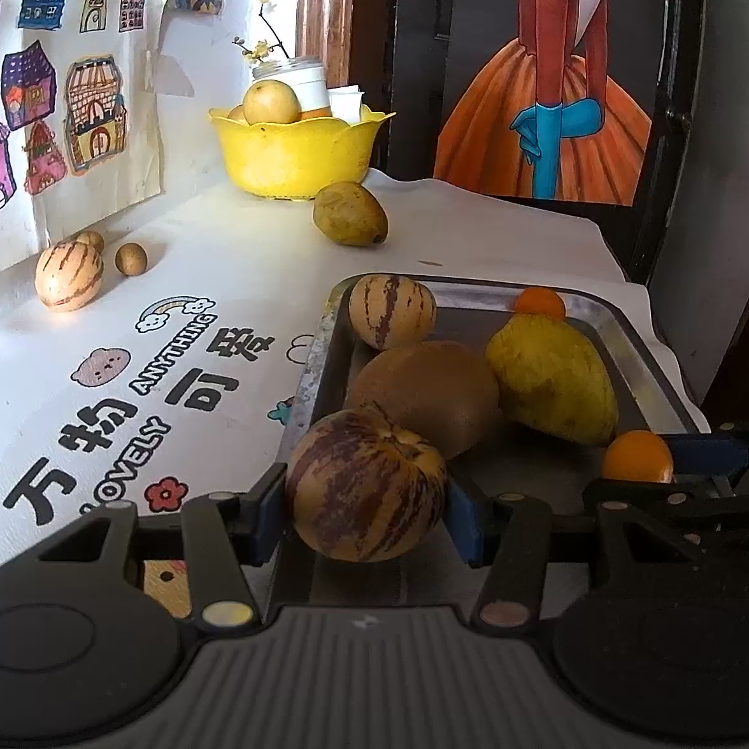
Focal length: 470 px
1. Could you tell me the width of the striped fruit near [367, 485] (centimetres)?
4.4 centimeters
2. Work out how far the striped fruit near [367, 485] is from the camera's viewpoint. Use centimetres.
12.1 centimeters
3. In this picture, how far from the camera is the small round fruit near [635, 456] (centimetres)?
16.2 centimeters
